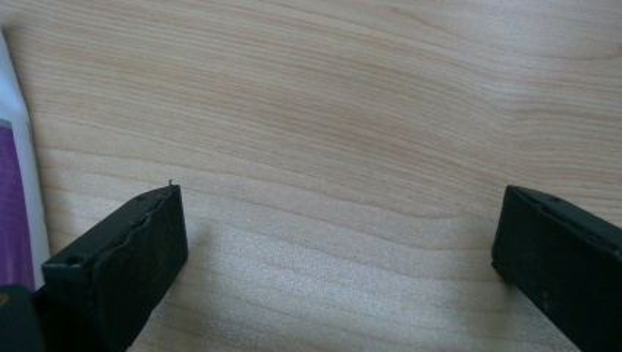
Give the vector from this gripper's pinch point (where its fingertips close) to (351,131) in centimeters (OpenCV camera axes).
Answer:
(0.6, -2.3, 0.6)

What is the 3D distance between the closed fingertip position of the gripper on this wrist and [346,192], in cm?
0.6

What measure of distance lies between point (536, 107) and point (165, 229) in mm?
137

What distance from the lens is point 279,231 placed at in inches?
4.02

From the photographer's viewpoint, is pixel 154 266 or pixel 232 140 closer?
pixel 154 266

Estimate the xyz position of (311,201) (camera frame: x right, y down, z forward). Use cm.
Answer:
(0.0, 0.9, 10.7)

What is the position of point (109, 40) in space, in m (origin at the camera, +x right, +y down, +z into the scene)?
(-0.089, -0.060, 0.140)

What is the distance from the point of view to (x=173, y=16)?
0.147 m

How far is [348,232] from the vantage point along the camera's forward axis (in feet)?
0.334

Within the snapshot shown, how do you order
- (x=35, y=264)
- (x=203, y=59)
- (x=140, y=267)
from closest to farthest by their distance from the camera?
(x=140, y=267) < (x=35, y=264) < (x=203, y=59)

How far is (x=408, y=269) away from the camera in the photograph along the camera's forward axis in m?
0.097

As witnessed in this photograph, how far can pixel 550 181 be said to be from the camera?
0.110m

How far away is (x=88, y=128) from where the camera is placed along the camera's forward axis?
0.119 meters

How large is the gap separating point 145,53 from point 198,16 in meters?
0.030

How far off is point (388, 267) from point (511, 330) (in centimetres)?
3.7

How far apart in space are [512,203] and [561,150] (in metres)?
0.057

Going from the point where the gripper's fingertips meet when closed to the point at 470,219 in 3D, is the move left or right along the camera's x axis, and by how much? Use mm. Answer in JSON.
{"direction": "right", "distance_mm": 43}

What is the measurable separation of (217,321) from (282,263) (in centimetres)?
2.4

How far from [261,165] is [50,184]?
0.073m

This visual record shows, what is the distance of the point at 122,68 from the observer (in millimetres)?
133

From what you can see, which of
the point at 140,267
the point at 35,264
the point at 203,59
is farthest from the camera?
the point at 203,59

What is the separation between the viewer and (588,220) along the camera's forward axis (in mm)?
65

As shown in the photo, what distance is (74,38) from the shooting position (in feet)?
0.462

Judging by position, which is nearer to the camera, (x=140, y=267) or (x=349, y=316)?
(x=140, y=267)

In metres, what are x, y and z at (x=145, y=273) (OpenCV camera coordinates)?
(-0.035, 0.021, 0.067)

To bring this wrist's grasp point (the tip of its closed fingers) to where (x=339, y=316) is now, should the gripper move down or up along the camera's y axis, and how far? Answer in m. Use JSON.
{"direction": "down", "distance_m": 0.034}

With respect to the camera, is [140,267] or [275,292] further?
[275,292]
